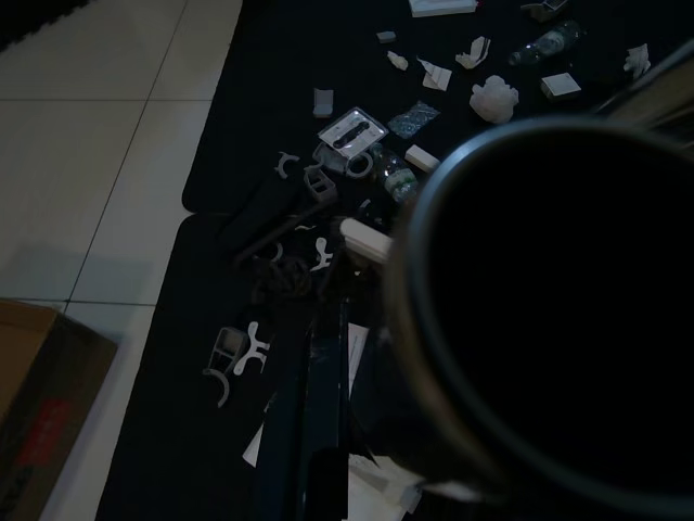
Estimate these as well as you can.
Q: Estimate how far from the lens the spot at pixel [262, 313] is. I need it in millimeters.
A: 744 mm
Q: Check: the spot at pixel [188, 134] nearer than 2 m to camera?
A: Yep
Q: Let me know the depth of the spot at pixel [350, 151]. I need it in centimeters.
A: 89.0 cm
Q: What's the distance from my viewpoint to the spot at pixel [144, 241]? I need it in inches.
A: 32.8 in
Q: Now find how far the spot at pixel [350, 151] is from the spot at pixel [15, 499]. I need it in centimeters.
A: 76.9 cm
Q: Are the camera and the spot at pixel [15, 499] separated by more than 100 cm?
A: Nope
